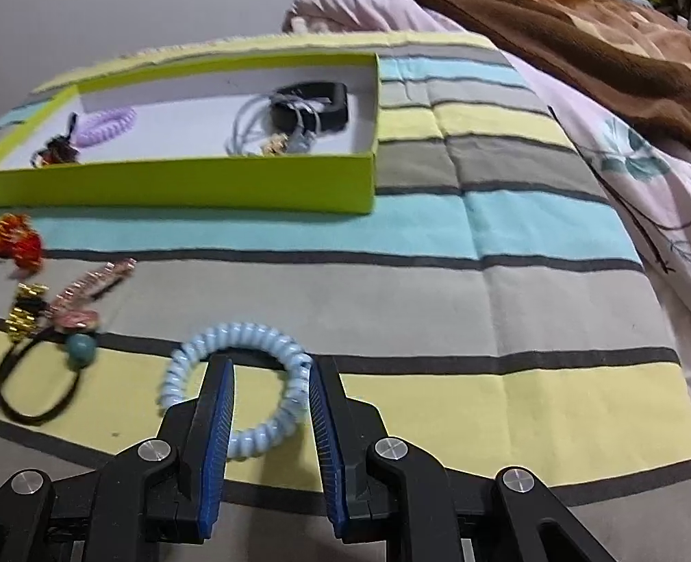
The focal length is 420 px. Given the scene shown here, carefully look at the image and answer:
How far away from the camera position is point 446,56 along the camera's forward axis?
0.356m

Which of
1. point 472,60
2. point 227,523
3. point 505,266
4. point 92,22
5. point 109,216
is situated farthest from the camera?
point 92,22

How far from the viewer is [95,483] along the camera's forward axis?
66 mm

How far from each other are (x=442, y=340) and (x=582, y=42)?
0.594 meters

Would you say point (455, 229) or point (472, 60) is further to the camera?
point (472, 60)

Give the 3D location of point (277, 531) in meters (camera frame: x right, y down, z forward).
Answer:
(-0.017, 0.077, 0.112)

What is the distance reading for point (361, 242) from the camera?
0.195m

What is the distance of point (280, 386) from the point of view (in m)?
0.147

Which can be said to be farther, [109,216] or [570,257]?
[109,216]

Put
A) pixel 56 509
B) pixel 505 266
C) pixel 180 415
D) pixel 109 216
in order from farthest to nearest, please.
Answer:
pixel 109 216 > pixel 505 266 > pixel 180 415 > pixel 56 509

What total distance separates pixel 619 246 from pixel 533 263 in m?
0.061

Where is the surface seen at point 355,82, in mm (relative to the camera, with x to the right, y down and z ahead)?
(12, -148, 294)

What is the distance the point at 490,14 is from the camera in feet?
1.764

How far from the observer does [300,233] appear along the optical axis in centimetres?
19.9

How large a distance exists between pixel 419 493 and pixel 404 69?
35.0 centimetres

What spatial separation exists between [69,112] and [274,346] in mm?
321

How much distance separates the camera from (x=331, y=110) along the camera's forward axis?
9.69 inches

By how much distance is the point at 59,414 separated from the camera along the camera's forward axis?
132 mm

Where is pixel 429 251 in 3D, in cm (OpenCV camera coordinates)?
(3.9, -1.3, 19.0)

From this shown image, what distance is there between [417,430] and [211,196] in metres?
0.150

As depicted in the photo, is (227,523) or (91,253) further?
(91,253)

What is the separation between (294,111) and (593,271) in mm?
192

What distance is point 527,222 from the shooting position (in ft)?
0.656
